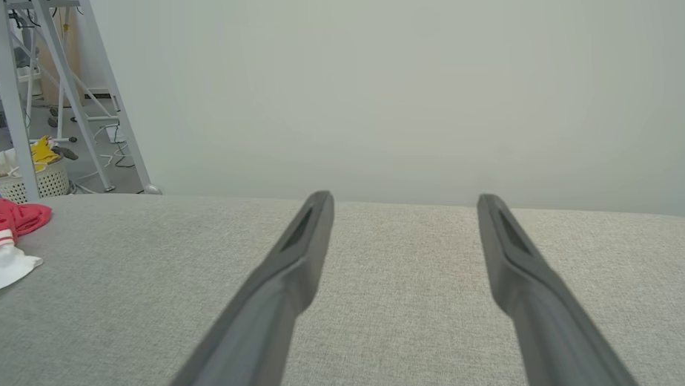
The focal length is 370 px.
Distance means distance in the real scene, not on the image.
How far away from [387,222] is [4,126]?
3018 millimetres

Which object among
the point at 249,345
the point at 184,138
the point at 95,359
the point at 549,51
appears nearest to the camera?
the point at 249,345

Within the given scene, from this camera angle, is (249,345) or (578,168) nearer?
(249,345)

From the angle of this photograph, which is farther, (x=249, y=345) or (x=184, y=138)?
(x=184, y=138)

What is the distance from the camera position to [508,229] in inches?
3.59

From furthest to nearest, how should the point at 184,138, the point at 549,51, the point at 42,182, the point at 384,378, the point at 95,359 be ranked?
the point at 42,182 → the point at 184,138 → the point at 549,51 → the point at 95,359 → the point at 384,378

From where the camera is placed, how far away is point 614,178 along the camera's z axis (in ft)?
1.901

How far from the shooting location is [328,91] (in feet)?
2.202

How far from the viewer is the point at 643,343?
254 mm

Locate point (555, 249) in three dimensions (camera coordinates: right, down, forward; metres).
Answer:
(0.227, 0.062, 0.365)

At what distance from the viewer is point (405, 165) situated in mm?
694

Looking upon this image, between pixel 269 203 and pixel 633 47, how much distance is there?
59.1 cm

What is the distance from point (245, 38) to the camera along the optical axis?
672 mm

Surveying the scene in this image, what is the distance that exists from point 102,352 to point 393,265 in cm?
25.1

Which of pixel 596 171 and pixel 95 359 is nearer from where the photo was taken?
pixel 95 359

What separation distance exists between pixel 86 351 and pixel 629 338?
1.411 feet

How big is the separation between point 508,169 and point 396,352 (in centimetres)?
46.9

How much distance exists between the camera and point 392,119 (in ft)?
2.158

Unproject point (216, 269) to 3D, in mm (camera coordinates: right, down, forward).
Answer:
(-126, 77, 392)

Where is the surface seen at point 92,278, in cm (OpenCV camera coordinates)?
(-25.1, 8.6, 40.3)

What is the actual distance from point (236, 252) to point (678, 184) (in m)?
0.710

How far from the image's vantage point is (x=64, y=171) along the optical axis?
5.075 ft

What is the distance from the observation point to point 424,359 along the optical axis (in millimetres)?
269
